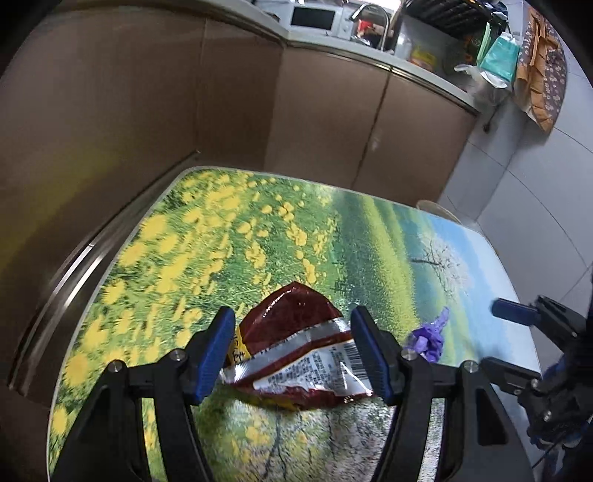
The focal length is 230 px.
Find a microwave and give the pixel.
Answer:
(315, 18)

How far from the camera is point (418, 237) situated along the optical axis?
29.4cm

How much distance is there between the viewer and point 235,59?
1.345ft

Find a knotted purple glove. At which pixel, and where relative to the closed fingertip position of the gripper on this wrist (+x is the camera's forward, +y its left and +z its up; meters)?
(427,339), offset (0.019, -0.107, -0.037)

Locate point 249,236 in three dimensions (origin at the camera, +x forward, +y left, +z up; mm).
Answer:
(237, 47, 14)

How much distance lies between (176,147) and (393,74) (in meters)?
0.861

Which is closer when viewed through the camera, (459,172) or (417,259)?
(417,259)

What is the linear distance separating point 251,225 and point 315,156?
0.863m

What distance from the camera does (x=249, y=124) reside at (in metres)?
0.696

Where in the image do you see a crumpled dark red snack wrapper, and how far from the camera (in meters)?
[296,352], 0.133 meters

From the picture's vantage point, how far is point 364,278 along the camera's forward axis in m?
0.224

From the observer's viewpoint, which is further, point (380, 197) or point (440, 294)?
point (380, 197)

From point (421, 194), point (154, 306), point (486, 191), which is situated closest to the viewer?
point (154, 306)

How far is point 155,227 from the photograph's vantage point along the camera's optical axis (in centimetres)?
22.2

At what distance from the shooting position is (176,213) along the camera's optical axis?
24.3cm

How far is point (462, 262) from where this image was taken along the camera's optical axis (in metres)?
0.277

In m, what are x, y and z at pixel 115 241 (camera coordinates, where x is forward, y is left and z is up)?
(0.257, 0.258, 0.012)

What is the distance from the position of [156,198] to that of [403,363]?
0.398m

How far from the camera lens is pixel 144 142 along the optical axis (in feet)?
0.900

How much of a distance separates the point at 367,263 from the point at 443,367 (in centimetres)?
17.7

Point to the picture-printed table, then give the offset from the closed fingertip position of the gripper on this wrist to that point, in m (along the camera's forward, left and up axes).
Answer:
(230, 237), offset (0.101, 0.066, 0.047)
